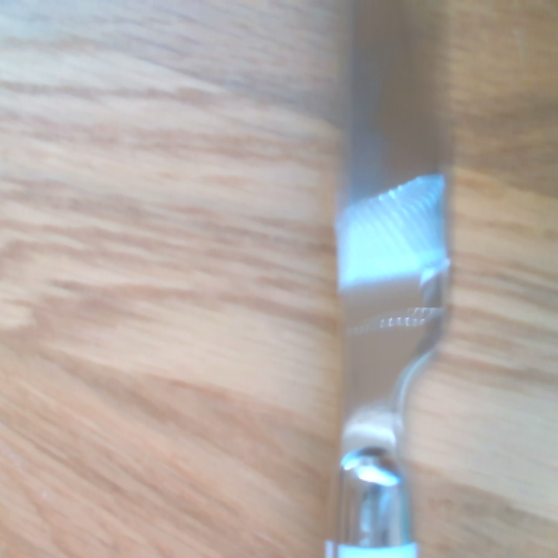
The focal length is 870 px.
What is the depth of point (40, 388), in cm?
14.3
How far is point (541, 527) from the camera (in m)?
0.14
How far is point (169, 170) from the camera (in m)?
0.14
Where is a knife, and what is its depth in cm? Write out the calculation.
Position in the image: (391, 218)
Edges: (342, 342), (433, 345)
Span in the image = √((433 - 342)² + (345 - 342)²) = 91 px
Actual span ≈ 1.5 cm
Depth = focal length × actual span / span in the image = 870 × 1.5 / 91 = 14.3 cm
